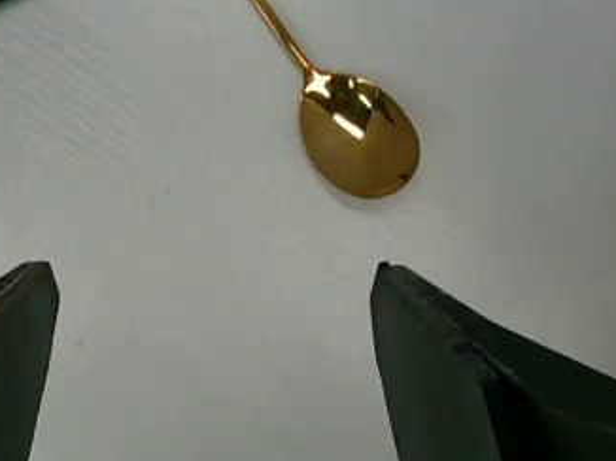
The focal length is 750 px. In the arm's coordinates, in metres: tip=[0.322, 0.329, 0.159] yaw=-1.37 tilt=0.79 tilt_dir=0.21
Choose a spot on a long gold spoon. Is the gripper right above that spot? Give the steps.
Long gold spoon: pixel (359, 136)
Where the gripper would land: (218, 204)
Gap right in the picture ≈ 0.053 m
Gap up in the picture ≈ 0.027 m
Picture right, in the arm's axes = (cos(yaw), sin(yaw)) = (cos(-1.37), sin(-1.37)) = (0.199, -0.980)
Picture up, in the arm's axes = (-sin(yaw), cos(yaw)) = (0.980, 0.199)
Move = gap right × picture right + gap up × picture up = 0.053 × (0.199, -0.980) + 0.027 × (0.980, 0.199) = (0.037, -0.047) m
Goal = tip + move = (0.322, 0.329) + (0.037, -0.047) = (0.359, 0.282) m
Length of the move = √(0.037² + (-0.047)²) = 0.060 m
Lined up (within 0.02 m)? 0.060 ≥ 0.02, so no
